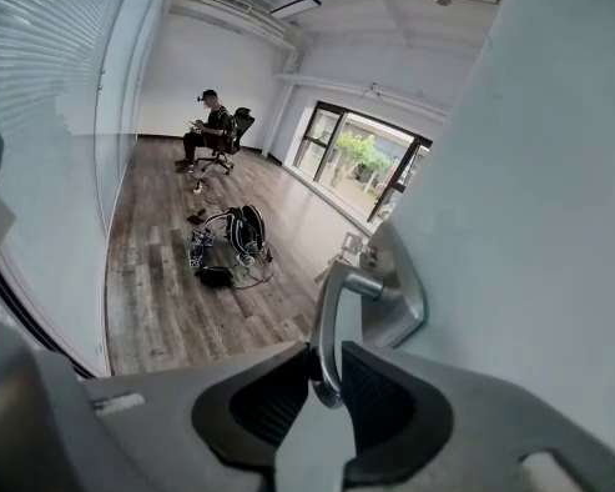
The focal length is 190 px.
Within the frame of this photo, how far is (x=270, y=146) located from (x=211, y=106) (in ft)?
8.046

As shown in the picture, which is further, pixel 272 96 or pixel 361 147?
pixel 272 96

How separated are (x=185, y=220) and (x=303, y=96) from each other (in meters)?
3.844

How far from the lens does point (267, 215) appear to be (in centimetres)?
231.9

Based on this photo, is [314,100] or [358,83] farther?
[314,100]

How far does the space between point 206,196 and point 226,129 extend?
119.0 centimetres

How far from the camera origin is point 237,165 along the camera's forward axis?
338.3 cm

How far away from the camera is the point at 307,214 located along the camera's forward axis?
109.73 inches

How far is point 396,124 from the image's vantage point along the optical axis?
8.008 feet

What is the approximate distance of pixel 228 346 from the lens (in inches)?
38.38

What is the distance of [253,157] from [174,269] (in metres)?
3.726

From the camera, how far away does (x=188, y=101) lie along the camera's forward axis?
2994 millimetres

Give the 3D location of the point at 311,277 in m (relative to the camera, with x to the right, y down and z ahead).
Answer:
(0.032, 0.290, 1.701)

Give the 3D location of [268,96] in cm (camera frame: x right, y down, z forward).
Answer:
(-98.7, -352.8, 379.1)

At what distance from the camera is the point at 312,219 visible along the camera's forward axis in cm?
269.6

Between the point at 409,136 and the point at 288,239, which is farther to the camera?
the point at 409,136

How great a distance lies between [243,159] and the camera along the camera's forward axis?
3.831 m

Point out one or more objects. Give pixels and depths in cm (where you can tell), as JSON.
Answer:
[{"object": "door handle", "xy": [328, 301], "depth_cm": 11.9}, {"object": "glass door", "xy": [571, 240]}]
